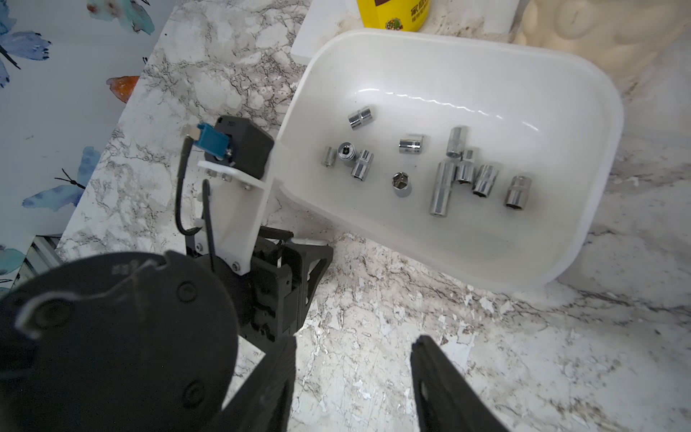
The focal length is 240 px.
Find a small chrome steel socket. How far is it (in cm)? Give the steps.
Pixel: (516, 194)
Opposite edges: (513, 208), (523, 175)
Apparent size = sqrt((523 - 513)^2 + (208 - 175)^2) = 34 px
True size ≈ 2.8 cm
Depth = focal length * true size / apparent size = 240 * 2.8 / 34 = 19.8 cm
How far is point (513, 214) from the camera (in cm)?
21.3
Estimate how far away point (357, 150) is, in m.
0.273
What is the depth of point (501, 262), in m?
0.209
